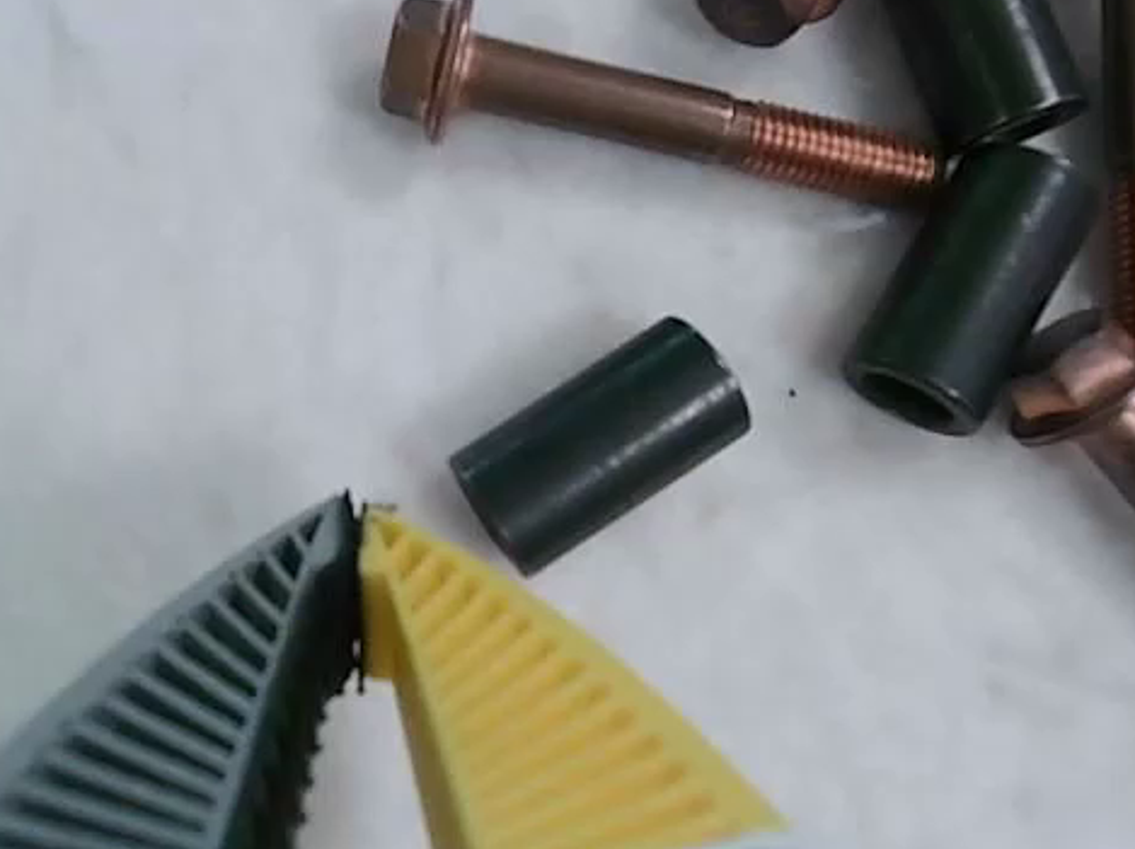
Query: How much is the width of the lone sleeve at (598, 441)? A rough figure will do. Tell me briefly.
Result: Approximately 19 mm.
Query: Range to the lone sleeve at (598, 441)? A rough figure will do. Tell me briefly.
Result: 140 mm or so.
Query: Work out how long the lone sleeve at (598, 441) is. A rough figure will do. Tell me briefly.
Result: Around 38 mm, longest side.
